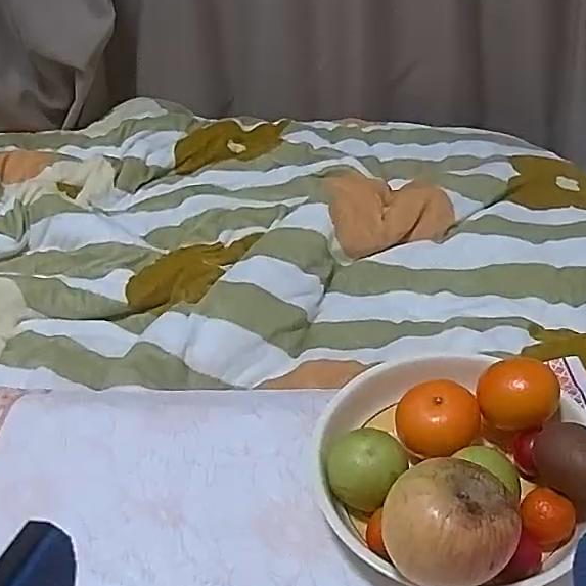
**Is the big yellow-red apple at <450, 525> less than 9cm wide from edge to edge?**
Yes.

**In the wrist camera image, does the brown kiwi need to be moved right or left to be at the cream bowl at <341, 415>?**
Left.

**Seen in the photo, is the big yellow-red apple at <450, 525> positioned left or right of the brown kiwi?**
Left.

**The brown kiwi is the target. Which way does the green apple at <365, 470> have to move in the image to reach it, right or left?**
Right.

**If the robot picked up the cream bowl at <341, 415> and carried it over to the big yellow-red apple at <450, 525>, would it move up or down in the image?**
Down.

**Looking at the cream bowl at <341, 415>, would the big yellow-red apple at <450, 525> have to come closer to the camera or go farther from it to end up there?**
Farther.

